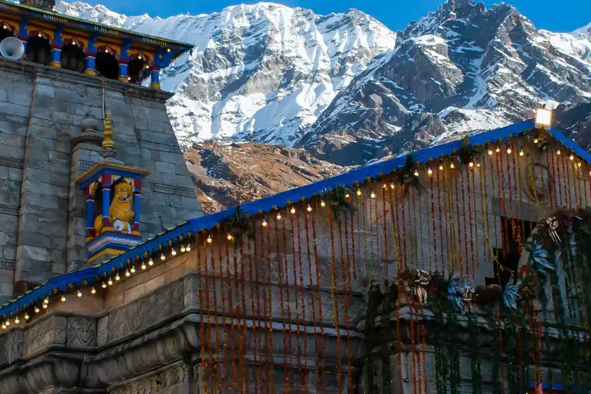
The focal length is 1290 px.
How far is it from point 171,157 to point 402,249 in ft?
40.5

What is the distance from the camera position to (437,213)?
22.0 metres

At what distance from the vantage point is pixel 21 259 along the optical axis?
2863cm

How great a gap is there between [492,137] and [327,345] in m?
5.35

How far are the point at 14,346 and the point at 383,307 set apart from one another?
21.6 feet

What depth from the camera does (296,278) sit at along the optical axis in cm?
2021

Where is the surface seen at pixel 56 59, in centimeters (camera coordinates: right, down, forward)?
(-598, -343, 3255)

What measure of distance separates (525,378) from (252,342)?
4.47m

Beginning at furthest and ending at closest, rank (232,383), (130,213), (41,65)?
(41,65) → (130,213) → (232,383)

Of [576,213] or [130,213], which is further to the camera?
[130,213]

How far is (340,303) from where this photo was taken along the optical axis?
20.4 m

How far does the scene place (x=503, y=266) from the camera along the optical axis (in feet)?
73.5

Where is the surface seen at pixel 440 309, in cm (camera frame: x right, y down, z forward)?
(221, 170, 1961)

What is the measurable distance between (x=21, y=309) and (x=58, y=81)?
446 inches

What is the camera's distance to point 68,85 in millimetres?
32233

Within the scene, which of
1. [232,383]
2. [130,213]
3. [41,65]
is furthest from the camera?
[41,65]

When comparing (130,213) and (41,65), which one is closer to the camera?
(130,213)

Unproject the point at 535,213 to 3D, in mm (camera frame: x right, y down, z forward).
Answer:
(4268, 290, 23078)

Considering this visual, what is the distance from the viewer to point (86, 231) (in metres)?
29.2

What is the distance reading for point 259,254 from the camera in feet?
65.5

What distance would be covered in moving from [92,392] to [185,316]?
3360mm

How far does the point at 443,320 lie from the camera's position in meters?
19.5

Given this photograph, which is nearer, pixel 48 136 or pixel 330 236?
pixel 330 236
